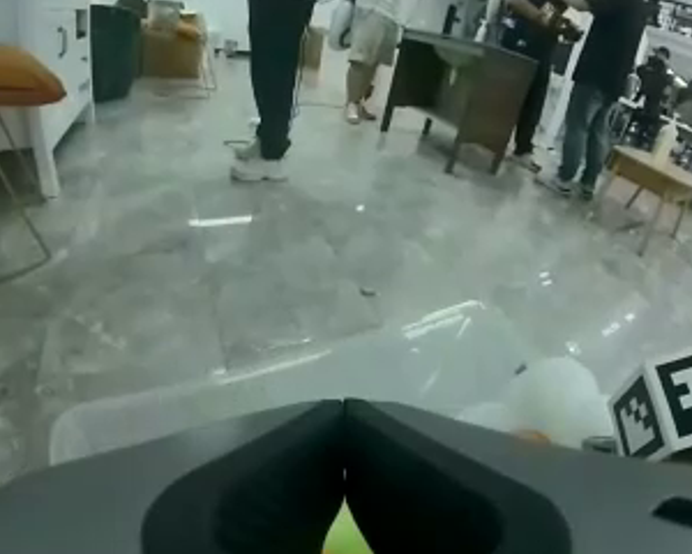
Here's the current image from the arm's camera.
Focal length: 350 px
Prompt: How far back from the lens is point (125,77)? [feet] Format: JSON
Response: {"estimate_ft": 7.2}

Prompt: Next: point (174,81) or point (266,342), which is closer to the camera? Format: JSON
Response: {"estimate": "point (266,342)"}

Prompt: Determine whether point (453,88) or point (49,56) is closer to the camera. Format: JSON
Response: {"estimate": "point (49,56)"}

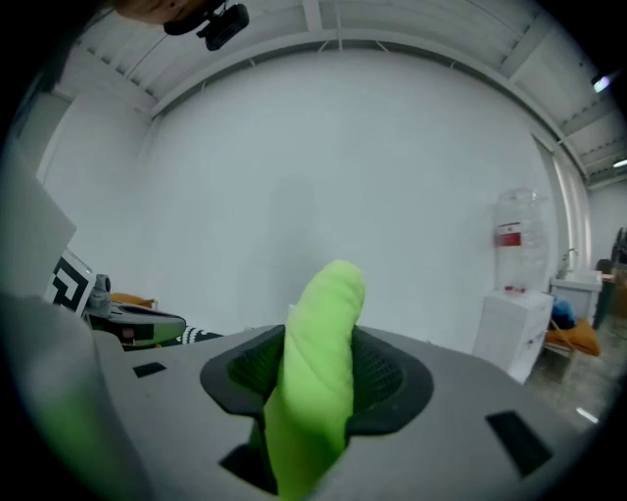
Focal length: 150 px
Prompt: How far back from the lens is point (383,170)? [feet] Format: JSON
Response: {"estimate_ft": 1.9}

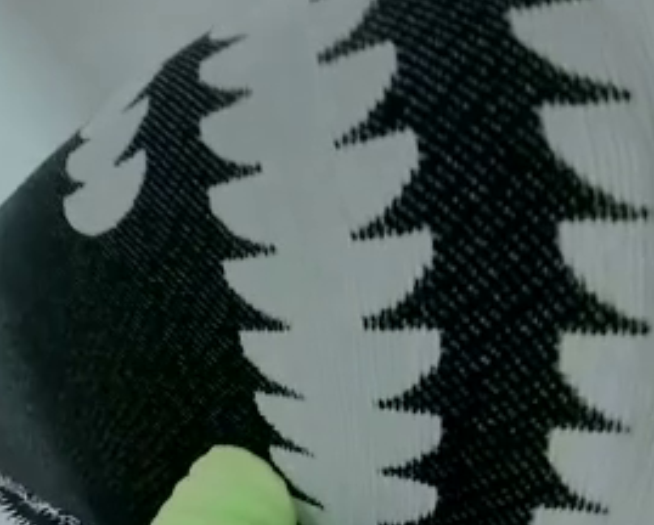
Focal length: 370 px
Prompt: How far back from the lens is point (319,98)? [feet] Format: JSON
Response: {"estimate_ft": 0.3}

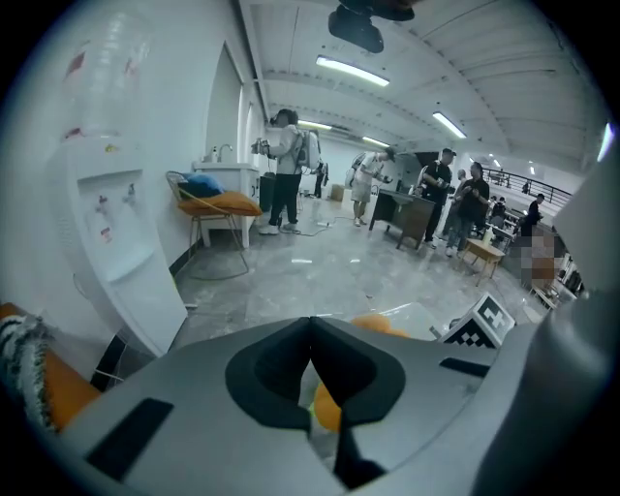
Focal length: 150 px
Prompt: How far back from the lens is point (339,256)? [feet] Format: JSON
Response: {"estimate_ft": 5.7}

